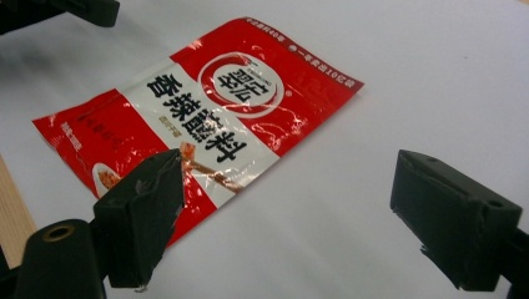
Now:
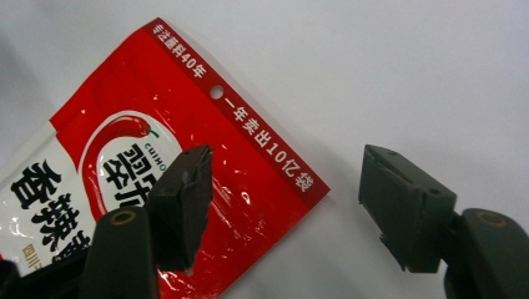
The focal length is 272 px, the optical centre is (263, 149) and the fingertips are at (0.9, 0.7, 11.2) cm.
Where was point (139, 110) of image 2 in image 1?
[242, 53]
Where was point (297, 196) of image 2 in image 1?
[346, 89]
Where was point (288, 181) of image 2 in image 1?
[340, 84]
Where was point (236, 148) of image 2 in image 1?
[308, 71]
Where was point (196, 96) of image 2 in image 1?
[280, 49]
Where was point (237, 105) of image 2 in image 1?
[306, 53]
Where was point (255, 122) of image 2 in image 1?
[317, 61]
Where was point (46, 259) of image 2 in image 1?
[178, 124]
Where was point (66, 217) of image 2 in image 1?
[190, 104]
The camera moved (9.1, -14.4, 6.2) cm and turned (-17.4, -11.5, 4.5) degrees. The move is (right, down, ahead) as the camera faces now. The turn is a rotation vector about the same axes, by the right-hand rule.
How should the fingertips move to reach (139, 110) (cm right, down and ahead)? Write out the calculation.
In image 1: (242, 53)
Lens distortion: small
Without the rotation = (242, 53) rotated by (17.4, 11.5, -4.5) degrees = (286, -55)
Parallax in y = -55 - 110 = -165 px
Pixels from centre = -55 - 149 = -204 px
Depth = (focal length · move down - pixels from centre · move ahead) / parallax = (272 · (-14.4) - (-204) · 6.2) / (-165) = (-3916.8 - (-1264.8)) / (-165) = -2652 / (-165) = 16.1 cm
Right of the camera = (x - centre x) · depth / focal length = (139 - 263) · 16.1 / 272 = -7.3 cm
Down from the camera = (y - centre y) · depth / focal length = (110 - 149) · 16.1 / 272 = -2.3 cm
Offset = (right, down, depth) - fingertips = (-7.3, -2.3, 16.1) - (0.9, 0.7, 11.2) = (-8.2, -3.0, 4.9) cm
Between the fingers? no
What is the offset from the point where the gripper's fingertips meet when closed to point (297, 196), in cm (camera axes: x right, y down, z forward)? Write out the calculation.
In image 1: (346, 89)
Lens distortion: small
Without the rotation = (346, 89) rotated by (17.4, 11.5, -4.5) degrees = (418, -29)
Parallax in y = -29 - 196 = -225 px
Pixels from centre = -29 - 149 = -178 px
Depth = (focal length · move down - pixels from centre · move ahead) / parallax = (272 · (-14.4) - (-178) · 6.2) / (-225) = (-3916.8 - (-1103.6)) / (-225) = -2813.2 / (-225) = 12.5 cm
Right of the camera = (x - centre x) · depth / focal length = (297 - 263) · 12.5 / 272 = 1.6 cm
Down from the camera = (y - centre y) · depth / focal length = (196 - 149) · 12.5 / 272 = 2.2 cm
Offset = (right, down, depth) - fingertips = (1.6, 2.2, 12.5) - (0.9, 0.7, 11.2) = (0.7, 1.5, 1.3) cm
Between the fingers? no
